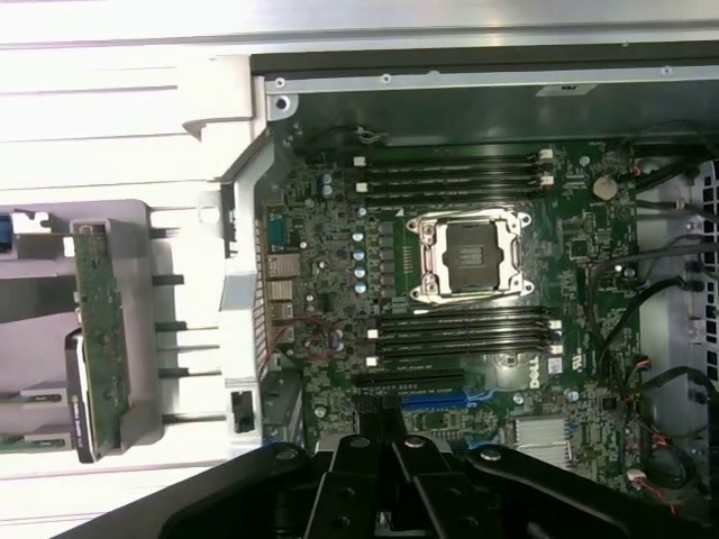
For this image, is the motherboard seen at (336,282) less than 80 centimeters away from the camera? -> Yes.
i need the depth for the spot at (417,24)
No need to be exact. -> Roughly 37 centimeters.
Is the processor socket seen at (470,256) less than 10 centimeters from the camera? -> No.
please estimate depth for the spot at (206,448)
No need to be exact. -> Roughly 38 centimeters.
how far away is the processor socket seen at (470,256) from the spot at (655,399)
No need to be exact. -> Roughly 21 centimeters.
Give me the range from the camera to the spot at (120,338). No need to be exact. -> Roughly 35 centimeters.
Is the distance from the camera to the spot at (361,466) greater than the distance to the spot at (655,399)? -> No.
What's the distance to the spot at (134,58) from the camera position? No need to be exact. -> Roughly 37 centimeters.
